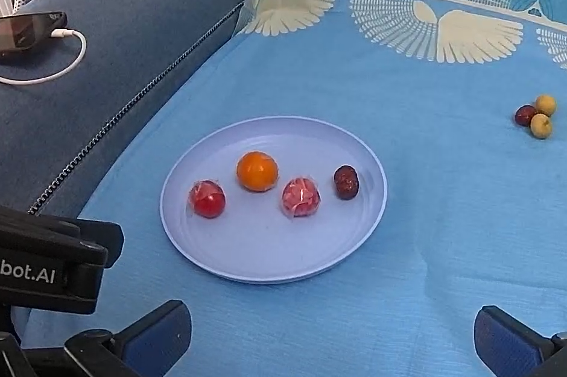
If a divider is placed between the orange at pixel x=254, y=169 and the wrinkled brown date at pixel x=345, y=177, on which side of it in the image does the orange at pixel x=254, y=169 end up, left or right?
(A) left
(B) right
(A) left
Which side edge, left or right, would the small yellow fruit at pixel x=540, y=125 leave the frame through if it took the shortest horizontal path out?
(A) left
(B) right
(B) right
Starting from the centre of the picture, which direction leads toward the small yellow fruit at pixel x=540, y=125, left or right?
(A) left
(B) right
(B) right
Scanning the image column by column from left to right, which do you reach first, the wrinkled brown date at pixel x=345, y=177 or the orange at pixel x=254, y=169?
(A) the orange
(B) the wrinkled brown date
(A) the orange
